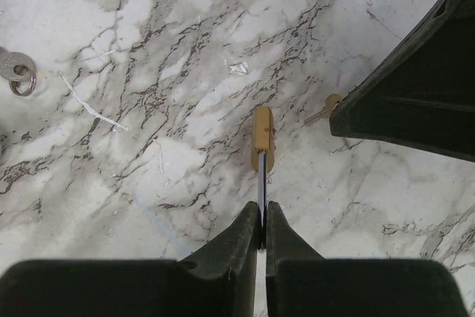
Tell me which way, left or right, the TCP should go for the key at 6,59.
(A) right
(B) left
(B)
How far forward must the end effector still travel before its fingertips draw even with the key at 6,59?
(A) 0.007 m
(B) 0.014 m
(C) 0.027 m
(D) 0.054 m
(D)
